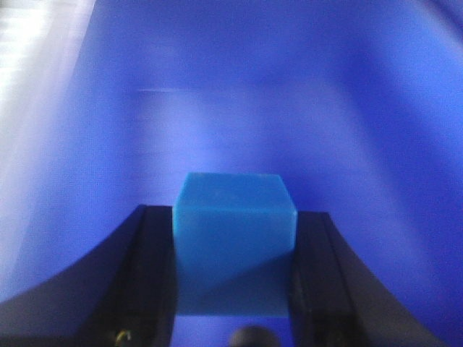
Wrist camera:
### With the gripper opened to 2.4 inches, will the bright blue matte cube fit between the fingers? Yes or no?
Yes.

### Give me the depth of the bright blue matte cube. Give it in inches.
4 inches or so.

